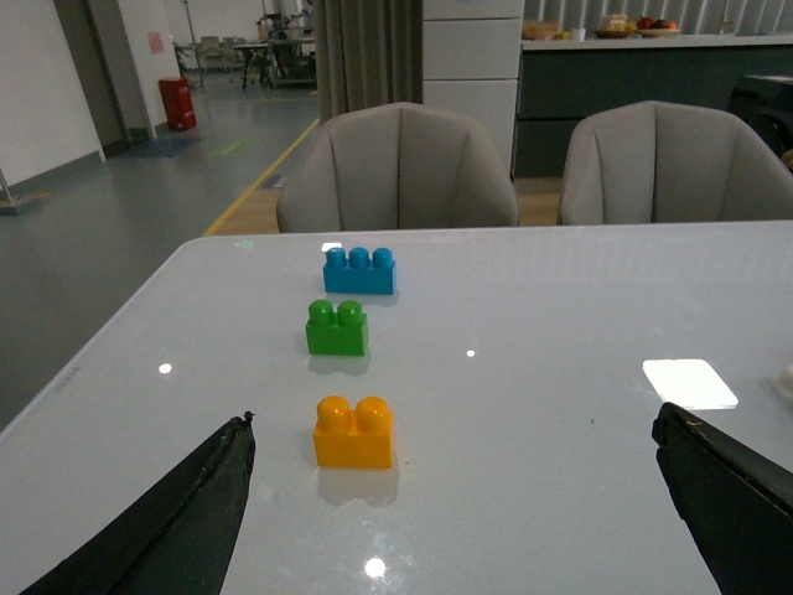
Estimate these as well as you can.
the yellow block at <353, 431> camera distance: 40.2 centimetres
the yellow block at <353, 431> grasp width: 6.5 centimetres
